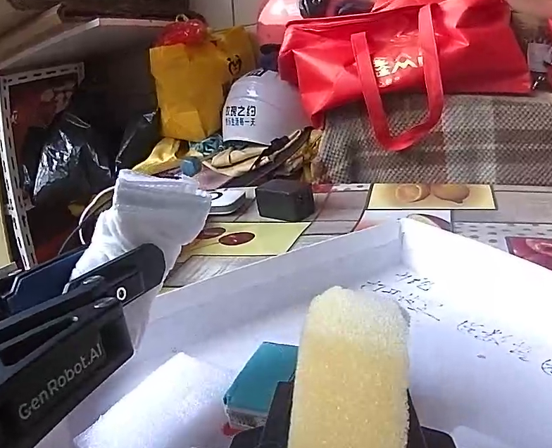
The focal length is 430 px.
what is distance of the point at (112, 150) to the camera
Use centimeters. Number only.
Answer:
96.2
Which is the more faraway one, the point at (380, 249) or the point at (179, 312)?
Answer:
point at (380, 249)
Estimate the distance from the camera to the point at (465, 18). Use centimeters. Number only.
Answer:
56.3
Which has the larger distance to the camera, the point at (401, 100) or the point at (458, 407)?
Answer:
point at (401, 100)
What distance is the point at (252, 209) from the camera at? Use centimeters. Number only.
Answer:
57.7
